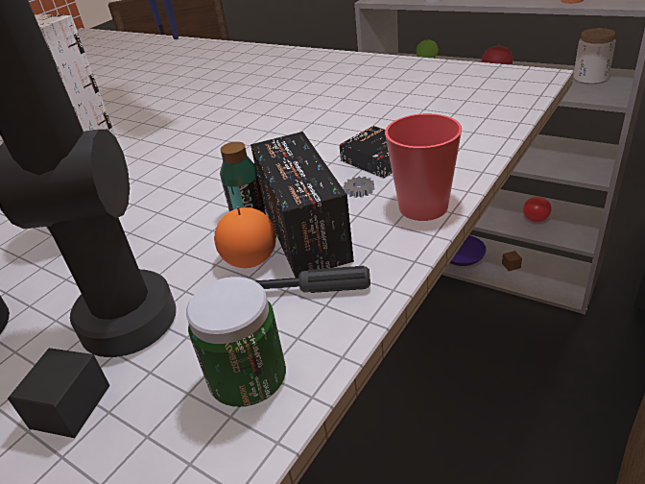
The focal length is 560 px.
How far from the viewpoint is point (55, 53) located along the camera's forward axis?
769 millimetres

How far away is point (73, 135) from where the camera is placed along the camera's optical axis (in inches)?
17.51

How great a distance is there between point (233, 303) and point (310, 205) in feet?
0.51

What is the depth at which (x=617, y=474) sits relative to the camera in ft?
4.33

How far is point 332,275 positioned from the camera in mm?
578

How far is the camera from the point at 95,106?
847 mm

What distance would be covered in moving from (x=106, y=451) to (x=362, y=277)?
0.935 feet

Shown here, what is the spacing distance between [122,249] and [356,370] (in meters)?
0.24

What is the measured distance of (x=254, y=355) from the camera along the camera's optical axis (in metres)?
0.45

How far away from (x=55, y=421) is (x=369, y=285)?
316 millimetres

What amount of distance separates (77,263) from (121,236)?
4.6 centimetres

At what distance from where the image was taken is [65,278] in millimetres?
662

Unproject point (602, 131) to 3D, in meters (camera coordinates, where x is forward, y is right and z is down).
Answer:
(2.585, 1.265, -0.501)

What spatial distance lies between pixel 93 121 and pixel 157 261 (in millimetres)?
316

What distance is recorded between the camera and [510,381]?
5.098ft

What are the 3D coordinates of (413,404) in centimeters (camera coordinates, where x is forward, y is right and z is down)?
(152.7, 24.5, 44.1)

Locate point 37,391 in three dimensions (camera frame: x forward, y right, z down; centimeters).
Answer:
(46.4, -24.0, 12.6)

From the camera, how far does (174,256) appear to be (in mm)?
673
